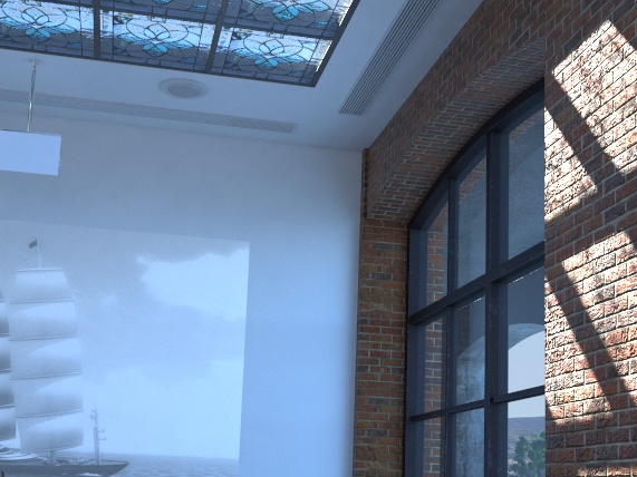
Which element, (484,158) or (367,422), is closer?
(484,158)

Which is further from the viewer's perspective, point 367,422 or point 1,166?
point 367,422

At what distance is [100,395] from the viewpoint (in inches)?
304

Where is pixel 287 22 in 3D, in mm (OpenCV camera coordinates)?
(-199, -1373, 6478)

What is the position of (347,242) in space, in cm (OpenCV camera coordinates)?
(25, 4, 847)

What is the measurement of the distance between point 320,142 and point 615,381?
16.1ft

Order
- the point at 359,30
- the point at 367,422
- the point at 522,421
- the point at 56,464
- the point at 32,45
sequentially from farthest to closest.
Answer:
the point at 367,422, the point at 56,464, the point at 32,45, the point at 359,30, the point at 522,421

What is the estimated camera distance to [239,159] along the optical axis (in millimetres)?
8448

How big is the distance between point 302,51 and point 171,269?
2237mm

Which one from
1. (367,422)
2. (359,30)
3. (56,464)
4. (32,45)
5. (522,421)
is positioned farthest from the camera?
(367,422)

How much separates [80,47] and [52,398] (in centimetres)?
268

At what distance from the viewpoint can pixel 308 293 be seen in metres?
8.28

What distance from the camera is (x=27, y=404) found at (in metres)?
7.60

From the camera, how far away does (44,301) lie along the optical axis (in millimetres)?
7815

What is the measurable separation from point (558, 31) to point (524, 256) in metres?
1.60

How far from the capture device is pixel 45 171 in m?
6.75

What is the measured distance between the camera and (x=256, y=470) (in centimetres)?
783

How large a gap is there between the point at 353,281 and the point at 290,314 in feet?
2.03

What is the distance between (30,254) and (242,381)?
6.44ft

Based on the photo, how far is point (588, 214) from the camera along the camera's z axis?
4333mm

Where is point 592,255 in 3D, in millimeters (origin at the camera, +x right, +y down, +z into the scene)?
(1180, 75, 4248)

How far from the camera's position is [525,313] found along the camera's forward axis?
6072mm

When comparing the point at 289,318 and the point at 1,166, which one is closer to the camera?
the point at 1,166
